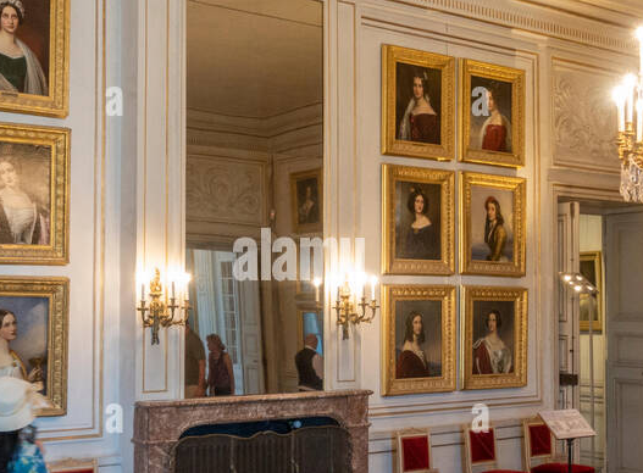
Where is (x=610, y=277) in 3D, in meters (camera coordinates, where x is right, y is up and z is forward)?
(3.27, -0.47, 11.57)

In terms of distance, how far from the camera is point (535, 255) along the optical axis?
9.94m

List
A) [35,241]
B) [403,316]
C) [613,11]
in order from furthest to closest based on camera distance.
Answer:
[613,11] → [403,316] → [35,241]

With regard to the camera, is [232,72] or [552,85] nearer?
[232,72]

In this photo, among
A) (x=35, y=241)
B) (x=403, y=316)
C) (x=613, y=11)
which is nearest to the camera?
(x=35, y=241)

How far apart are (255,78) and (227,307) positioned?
1.78m

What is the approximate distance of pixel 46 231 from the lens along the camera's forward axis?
22.5 feet

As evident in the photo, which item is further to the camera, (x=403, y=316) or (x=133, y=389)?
(x=403, y=316)

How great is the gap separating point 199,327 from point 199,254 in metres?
0.53

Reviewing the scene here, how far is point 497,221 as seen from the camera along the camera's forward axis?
961 cm

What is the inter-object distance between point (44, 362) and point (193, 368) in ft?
3.43

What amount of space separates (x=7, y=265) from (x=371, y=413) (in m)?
3.38

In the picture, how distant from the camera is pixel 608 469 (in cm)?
1144

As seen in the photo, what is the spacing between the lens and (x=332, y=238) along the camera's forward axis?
26.5 feet

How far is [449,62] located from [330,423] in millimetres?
3584

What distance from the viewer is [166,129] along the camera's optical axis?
7.24 metres

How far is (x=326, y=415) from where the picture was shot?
778 centimetres

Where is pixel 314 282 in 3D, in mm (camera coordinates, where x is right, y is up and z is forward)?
(-59, -364, 7939)

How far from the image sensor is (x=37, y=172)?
6871 millimetres

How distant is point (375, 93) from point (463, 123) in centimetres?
104

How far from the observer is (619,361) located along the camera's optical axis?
11438 mm

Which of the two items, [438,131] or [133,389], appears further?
[438,131]

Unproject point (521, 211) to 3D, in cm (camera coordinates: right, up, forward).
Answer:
(191, 23, 983)
